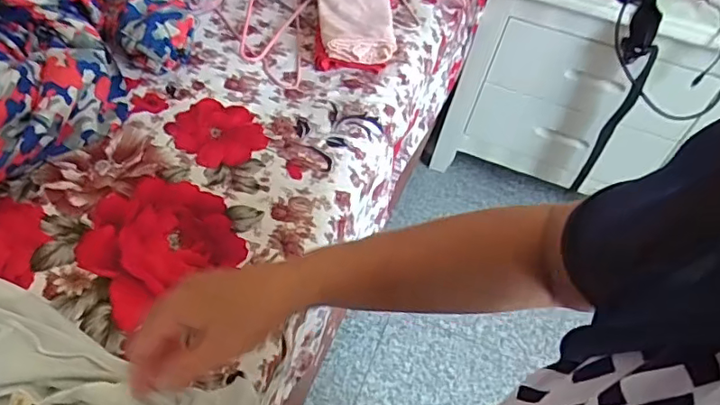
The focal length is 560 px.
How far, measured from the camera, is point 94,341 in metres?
0.439

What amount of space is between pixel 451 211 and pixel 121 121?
0.898 meters

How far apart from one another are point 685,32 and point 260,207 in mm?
836

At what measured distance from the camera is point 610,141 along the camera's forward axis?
119.3 centimetres

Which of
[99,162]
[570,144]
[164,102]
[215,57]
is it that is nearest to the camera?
[99,162]

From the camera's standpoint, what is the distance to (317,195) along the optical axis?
602 mm

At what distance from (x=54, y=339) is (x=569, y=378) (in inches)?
14.36

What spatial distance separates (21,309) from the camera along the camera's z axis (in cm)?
42.5

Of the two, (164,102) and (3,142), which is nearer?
(3,142)

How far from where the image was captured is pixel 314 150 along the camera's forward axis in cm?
64.6

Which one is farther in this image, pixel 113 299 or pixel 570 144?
pixel 570 144

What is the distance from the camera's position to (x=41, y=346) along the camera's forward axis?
406 millimetres

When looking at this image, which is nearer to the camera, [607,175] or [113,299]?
[113,299]

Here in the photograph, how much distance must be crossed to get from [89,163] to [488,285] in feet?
1.424

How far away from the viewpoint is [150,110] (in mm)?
652

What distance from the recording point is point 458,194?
1385 millimetres

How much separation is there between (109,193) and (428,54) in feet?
1.689

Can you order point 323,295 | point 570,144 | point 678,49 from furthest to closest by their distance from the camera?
point 570,144
point 678,49
point 323,295

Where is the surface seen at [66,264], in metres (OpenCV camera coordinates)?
(-0.273, 0.058, 0.492)

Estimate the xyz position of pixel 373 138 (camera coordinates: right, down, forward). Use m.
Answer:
(0.014, -0.079, 0.686)

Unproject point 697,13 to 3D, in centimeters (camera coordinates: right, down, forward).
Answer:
(66.4, -37.8, 116.9)

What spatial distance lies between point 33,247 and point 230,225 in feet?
0.614

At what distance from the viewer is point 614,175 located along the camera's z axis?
4.078 feet
